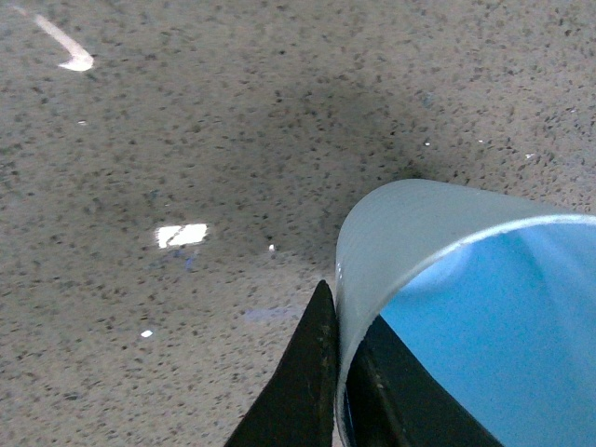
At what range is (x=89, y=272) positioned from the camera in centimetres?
15.0

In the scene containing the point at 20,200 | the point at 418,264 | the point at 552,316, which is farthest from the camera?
the point at 20,200

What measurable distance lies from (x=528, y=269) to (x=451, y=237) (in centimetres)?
7.8

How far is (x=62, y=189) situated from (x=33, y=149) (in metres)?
0.02

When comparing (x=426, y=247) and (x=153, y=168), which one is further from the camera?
(x=153, y=168)

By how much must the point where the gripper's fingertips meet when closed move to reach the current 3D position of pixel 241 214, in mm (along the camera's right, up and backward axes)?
(-33, 24, -53)

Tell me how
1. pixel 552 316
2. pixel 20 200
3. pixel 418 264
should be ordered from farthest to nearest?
pixel 20 200 → pixel 552 316 → pixel 418 264

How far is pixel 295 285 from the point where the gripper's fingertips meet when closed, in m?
0.07

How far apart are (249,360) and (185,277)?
0.05 metres

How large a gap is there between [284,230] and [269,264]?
0.053 feet

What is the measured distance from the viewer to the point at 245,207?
0.15 m

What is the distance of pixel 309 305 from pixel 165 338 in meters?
0.10

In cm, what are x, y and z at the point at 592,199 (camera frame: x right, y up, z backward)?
(14.4, 1.4, -17.9)

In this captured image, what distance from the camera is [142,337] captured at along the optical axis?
16.1 cm

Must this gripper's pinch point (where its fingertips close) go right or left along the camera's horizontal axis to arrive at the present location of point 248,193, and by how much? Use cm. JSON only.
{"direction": "left", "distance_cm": 3.1}

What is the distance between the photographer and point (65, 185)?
0.461 ft

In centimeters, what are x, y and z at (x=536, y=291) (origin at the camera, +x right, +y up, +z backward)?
(7.9, -2.1, -12.2)

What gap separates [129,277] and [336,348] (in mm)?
110

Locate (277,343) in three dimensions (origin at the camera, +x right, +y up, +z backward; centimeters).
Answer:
(-1.0, -5.3, -17.2)

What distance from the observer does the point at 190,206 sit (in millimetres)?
150

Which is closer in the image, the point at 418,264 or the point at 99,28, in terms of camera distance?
the point at 418,264

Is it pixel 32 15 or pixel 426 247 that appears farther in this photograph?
pixel 32 15

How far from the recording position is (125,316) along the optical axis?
15.7cm

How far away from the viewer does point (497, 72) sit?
0.16 meters

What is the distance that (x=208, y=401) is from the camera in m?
0.17

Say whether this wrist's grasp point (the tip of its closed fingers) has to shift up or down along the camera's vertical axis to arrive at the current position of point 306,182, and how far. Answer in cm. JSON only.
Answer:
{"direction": "up", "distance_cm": 3.8}

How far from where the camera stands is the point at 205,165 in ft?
0.48
